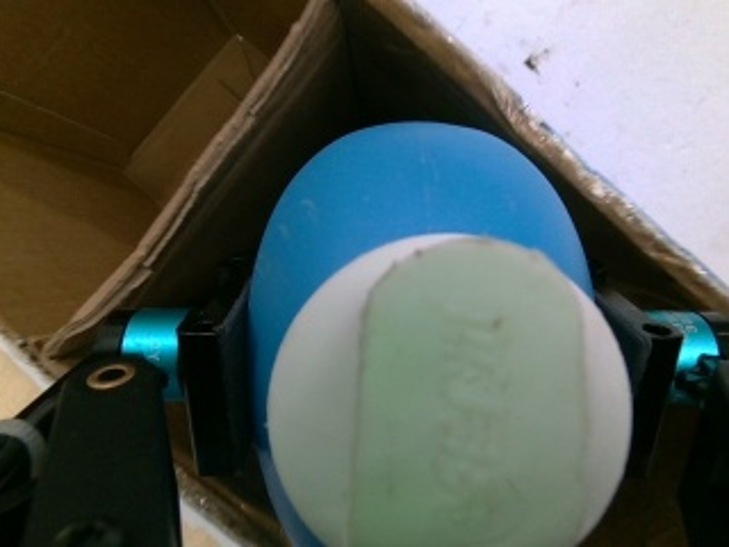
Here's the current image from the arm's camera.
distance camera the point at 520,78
Approximately 0.248 m

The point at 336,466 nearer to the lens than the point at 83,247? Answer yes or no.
Yes

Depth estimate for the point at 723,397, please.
Approximately 0.069 m

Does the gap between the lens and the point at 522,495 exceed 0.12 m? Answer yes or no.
No

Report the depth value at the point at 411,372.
Approximately 0.060 m

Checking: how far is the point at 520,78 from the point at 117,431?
Approximately 0.247 m

